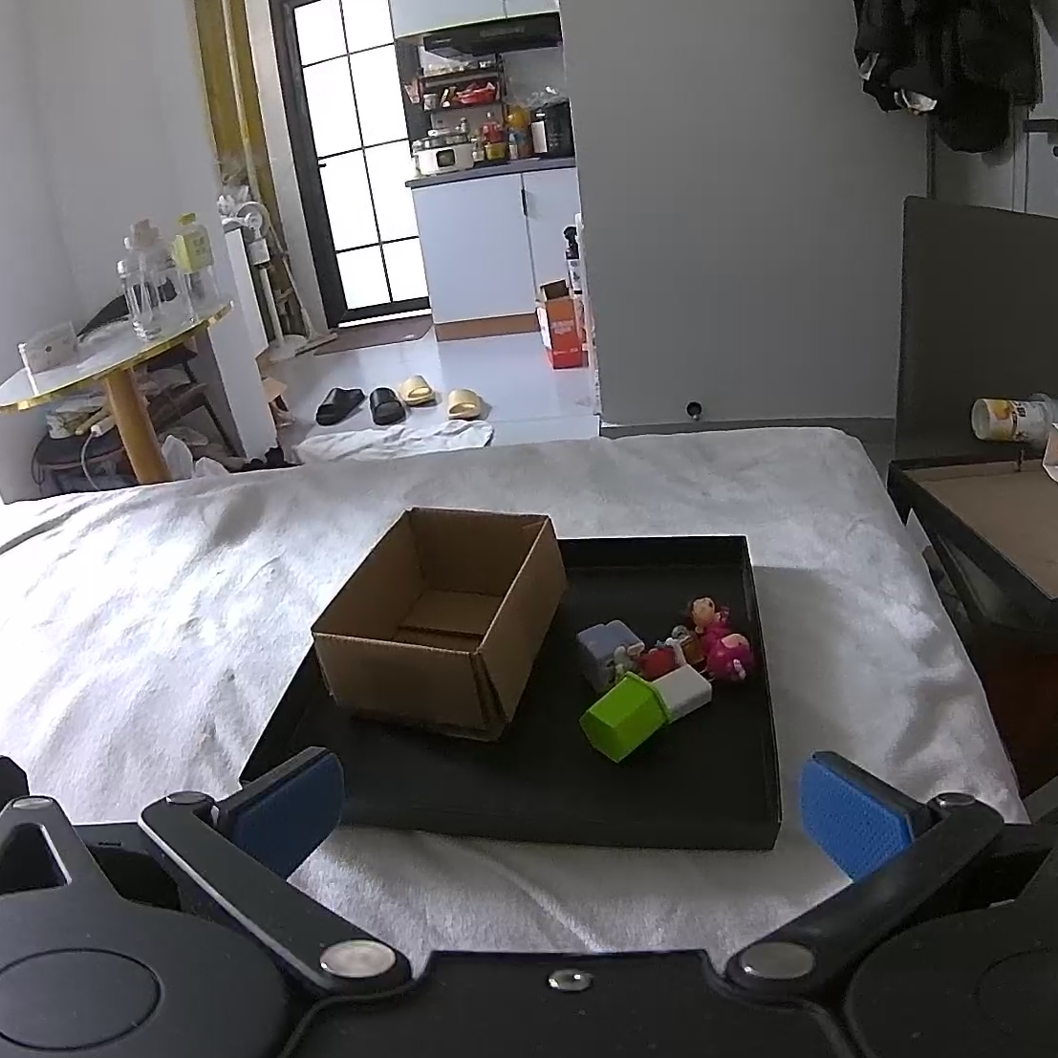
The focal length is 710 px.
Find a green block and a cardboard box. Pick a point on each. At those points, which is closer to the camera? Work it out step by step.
Green block: at (632, 710), depth ≈ 51.8 cm
Cardboard box: at (445, 593), depth ≈ 70.9 cm
Depths: 51.8 < 70.9
Closer: green block
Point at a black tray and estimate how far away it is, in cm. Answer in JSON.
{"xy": [701, 788], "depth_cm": 50.3}
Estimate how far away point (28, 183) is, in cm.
138.1
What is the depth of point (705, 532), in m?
0.79
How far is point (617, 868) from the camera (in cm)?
46.4
